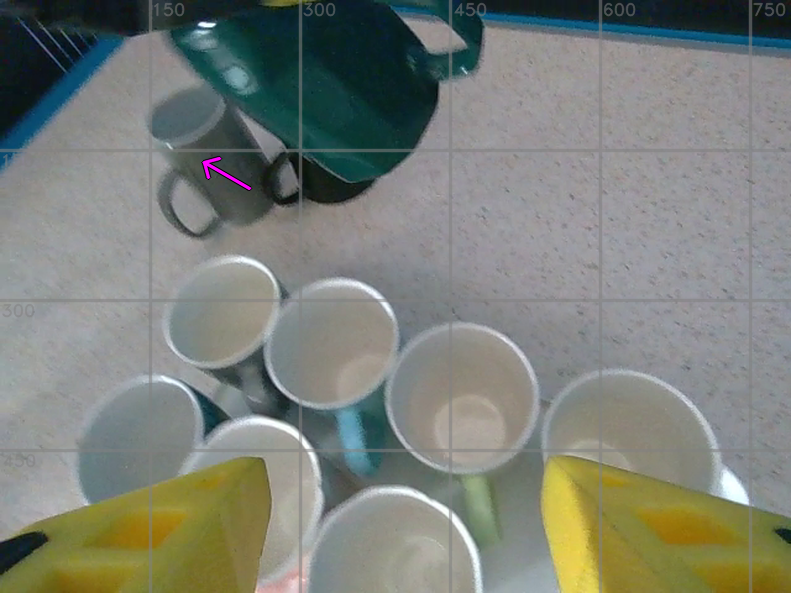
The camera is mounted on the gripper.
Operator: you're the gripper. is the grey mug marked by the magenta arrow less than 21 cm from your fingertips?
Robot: No
